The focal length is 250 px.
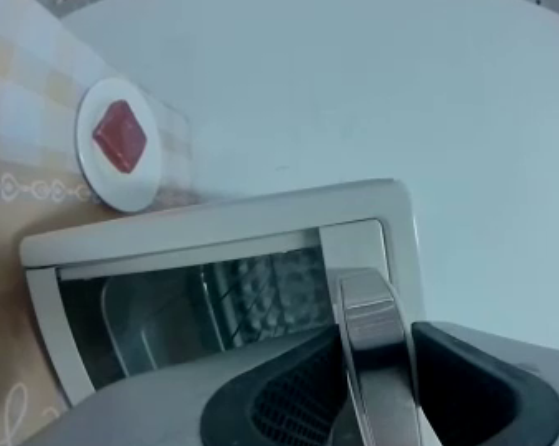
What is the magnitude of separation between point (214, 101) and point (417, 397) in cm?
54.1

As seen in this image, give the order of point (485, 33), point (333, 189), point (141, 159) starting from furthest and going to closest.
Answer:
point (485, 33) > point (141, 159) > point (333, 189)

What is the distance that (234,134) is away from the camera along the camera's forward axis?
0.482 metres

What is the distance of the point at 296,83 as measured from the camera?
0.463 metres

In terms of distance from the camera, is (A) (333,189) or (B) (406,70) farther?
(B) (406,70)

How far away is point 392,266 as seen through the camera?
0.366 feet

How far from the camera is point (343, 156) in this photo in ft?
1.507

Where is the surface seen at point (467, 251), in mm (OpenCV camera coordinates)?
(398, 73, 437)

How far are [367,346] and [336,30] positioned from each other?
0.589 m

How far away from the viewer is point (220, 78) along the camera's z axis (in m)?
0.481

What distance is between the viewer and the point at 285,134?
1.542ft

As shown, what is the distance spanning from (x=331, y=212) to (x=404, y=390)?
0.290 feet

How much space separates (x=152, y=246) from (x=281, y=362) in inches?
4.04

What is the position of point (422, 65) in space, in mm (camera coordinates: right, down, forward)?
(292, -356, 424)

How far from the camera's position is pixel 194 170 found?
0.490 metres

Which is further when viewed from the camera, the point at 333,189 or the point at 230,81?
the point at 230,81

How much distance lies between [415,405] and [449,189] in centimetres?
47.9

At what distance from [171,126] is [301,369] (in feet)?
1.363

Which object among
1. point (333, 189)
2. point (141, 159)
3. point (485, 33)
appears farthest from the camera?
point (485, 33)

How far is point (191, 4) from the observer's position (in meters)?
0.484

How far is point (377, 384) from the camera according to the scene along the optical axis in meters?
0.092

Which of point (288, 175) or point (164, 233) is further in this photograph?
point (288, 175)

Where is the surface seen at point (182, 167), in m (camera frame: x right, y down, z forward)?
(-0.167, -0.090, 0.437)
